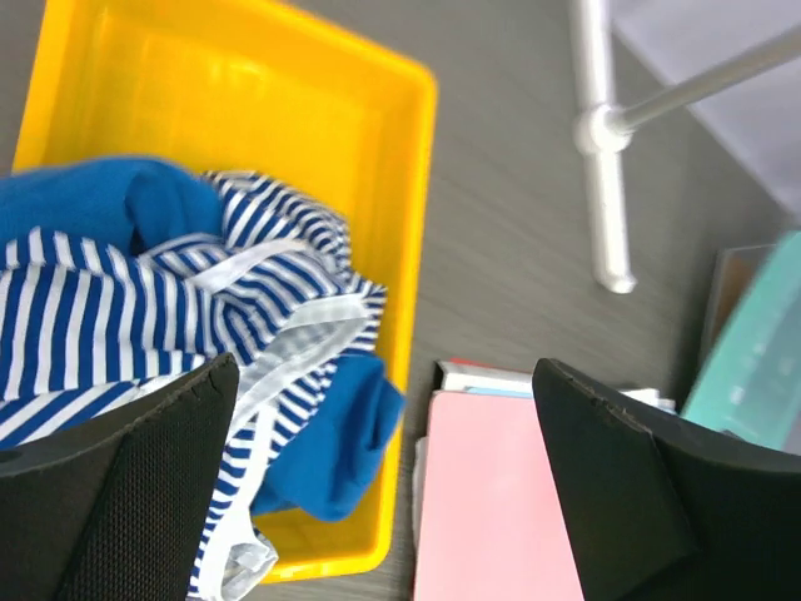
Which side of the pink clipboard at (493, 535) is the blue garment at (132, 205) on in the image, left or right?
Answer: left
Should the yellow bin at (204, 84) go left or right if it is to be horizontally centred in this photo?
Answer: right
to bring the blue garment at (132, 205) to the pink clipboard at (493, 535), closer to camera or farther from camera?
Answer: farther
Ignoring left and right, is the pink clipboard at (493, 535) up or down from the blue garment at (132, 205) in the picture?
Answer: down
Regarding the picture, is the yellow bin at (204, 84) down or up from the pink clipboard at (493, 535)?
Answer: up
